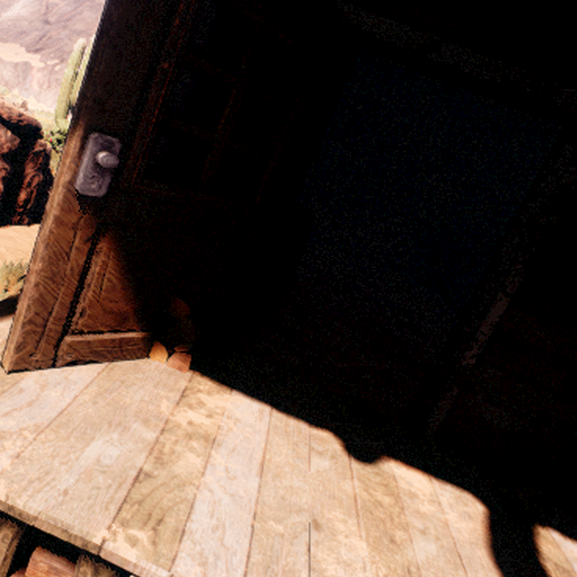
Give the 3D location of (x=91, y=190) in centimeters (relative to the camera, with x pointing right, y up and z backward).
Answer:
(-87, 43, -209)

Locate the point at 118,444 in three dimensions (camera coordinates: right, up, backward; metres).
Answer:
(-0.75, -0.68, -2.13)

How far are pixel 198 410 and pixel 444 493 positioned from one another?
148 cm

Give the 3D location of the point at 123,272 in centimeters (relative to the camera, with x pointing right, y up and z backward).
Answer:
(-86, 9, -248)

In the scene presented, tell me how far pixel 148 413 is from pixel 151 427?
110mm

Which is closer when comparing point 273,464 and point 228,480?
point 228,480

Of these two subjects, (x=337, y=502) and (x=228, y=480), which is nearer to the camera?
(x=228, y=480)

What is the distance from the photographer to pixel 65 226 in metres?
2.10

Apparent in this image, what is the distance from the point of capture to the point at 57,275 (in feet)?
7.18

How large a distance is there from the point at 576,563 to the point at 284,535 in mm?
1791

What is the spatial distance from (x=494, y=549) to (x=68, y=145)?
9.19 ft

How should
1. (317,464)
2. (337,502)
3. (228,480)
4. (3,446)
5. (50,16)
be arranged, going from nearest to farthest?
(3,446) → (228,480) → (337,502) → (317,464) → (50,16)

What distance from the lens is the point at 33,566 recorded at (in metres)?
1.84

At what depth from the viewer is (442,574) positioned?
7.65ft

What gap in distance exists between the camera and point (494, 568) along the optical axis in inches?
100

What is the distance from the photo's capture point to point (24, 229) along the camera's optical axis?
6548 millimetres

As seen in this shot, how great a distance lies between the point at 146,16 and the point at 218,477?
1990mm

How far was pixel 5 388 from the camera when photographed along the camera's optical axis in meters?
2.14

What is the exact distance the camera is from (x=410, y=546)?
2408 millimetres

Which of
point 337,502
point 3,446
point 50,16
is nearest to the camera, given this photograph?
point 3,446

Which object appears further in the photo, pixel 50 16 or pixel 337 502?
pixel 50 16

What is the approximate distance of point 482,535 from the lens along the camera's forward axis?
2765 mm

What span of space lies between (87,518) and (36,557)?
1.09 feet
